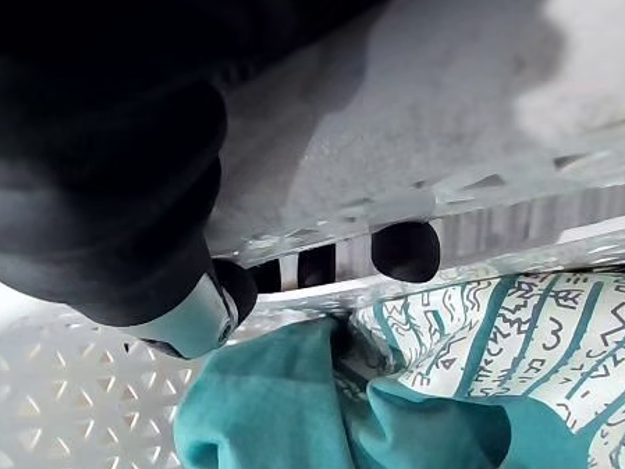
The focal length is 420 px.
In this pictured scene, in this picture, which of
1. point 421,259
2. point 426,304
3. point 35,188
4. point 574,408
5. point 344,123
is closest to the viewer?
point 35,188

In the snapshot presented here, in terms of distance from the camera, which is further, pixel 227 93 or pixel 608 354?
pixel 608 354

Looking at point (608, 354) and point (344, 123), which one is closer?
point (344, 123)

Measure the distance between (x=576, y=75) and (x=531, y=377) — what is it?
115 millimetres

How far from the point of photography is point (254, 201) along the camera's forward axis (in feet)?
0.259

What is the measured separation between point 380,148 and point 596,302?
101 mm

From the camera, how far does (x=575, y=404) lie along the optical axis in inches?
5.09

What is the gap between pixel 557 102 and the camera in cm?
5.3

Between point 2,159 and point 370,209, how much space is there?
58 mm

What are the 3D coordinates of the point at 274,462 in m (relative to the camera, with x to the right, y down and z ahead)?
(-0.013, 0.078, 0.141)

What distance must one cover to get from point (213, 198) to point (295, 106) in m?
0.019

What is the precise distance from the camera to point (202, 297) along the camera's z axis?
0.080 meters

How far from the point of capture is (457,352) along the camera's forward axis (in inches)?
5.70

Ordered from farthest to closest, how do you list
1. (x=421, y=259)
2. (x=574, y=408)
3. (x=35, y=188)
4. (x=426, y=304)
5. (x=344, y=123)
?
(x=426, y=304)
(x=574, y=408)
(x=421, y=259)
(x=344, y=123)
(x=35, y=188)

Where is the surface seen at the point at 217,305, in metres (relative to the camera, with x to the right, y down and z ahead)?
(-0.020, 0.015, 0.087)

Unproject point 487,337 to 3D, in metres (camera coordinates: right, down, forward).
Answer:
(0.058, 0.034, 0.139)

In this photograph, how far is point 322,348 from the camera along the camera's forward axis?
17.3 cm

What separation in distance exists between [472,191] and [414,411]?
111 mm

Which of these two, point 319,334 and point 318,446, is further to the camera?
point 319,334

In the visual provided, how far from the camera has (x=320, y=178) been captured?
0.073m

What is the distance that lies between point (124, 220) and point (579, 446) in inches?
5.72

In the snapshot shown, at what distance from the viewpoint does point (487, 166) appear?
0.207ft

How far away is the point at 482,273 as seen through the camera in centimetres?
12.8
